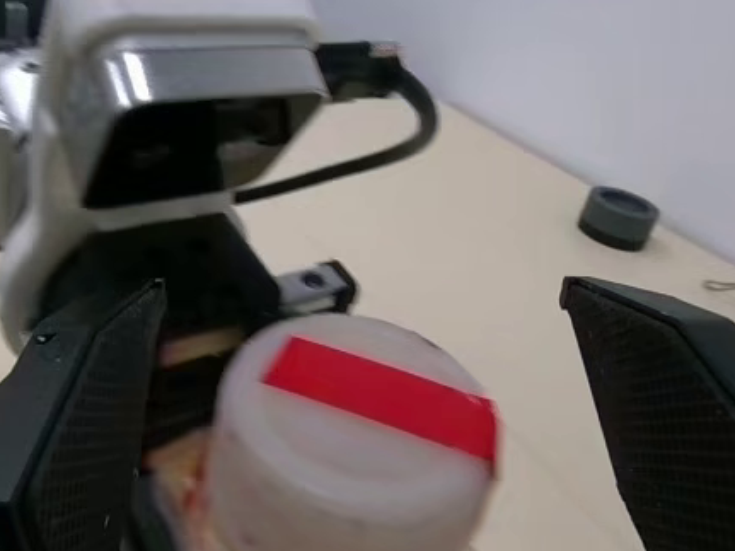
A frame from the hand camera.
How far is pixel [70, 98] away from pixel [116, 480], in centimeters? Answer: Just about 7.8 centimeters.
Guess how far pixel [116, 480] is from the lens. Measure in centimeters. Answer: It's roughly 7.8 centimeters from the lens.
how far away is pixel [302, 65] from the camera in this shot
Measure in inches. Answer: About 5.1 inches from the camera.
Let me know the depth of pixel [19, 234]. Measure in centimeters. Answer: Roughly 17.1 centimeters from the viewpoint.
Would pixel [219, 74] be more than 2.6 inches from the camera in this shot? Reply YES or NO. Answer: YES.
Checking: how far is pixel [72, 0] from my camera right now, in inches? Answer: Maybe 4.5 inches.
